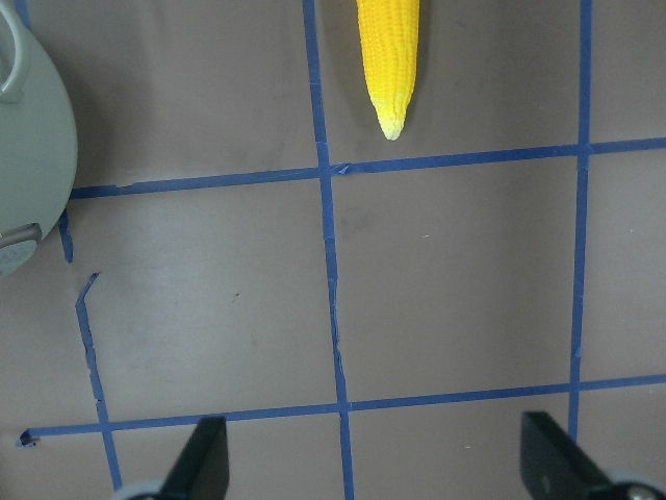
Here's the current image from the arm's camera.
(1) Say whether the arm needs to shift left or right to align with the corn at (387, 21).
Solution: right
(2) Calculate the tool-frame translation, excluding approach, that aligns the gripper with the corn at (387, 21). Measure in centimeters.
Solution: right: 2.7, up: 21.3
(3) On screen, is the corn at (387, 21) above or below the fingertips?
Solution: above
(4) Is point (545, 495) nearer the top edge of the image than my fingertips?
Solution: no
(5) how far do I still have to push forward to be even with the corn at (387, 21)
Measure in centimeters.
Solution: 22.8
